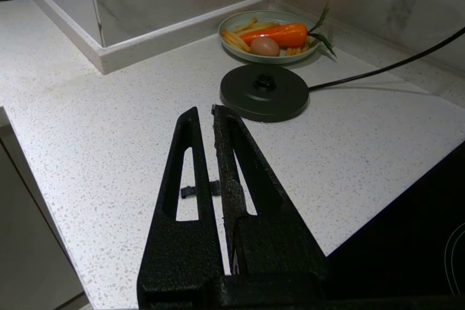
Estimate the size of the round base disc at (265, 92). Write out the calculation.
Actual size: about 13.9 cm
Edge pixels: (220, 90), (308, 95)
Size in the image = sqrt((308 - 220)^2 + (95 - 90)^2) = 88 px
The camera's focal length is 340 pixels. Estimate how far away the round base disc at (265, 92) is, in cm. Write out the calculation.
Distance = focal length * actual size / size in the image = 340 * 13.9 / 88 = 53.7 cm
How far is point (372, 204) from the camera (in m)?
0.397
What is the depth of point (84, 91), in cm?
59.3
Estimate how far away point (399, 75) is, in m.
0.577
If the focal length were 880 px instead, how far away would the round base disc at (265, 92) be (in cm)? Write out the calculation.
Distance = focal length * actual size / size in the image = 880 * 13.9 / 88 = 139.0 cm
